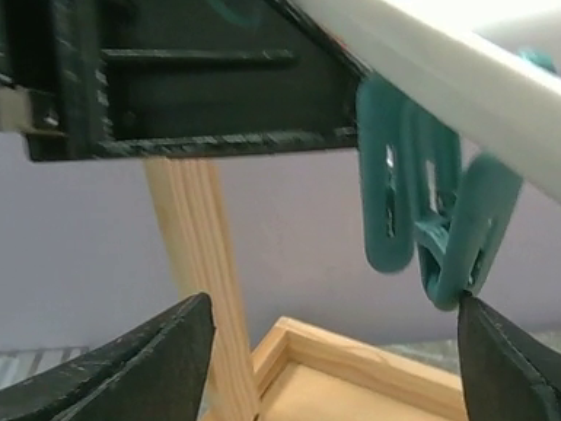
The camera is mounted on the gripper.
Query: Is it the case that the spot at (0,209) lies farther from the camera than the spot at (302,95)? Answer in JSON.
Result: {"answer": true}
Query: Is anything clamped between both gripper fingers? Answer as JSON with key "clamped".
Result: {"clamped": false}
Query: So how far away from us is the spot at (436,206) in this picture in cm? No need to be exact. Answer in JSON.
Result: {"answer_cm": 14}
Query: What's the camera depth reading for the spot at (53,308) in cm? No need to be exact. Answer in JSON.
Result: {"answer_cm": 62}
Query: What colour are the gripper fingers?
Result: The gripper fingers are black.
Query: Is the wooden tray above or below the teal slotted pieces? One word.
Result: Below
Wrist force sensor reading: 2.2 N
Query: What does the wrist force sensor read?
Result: 2.2 N
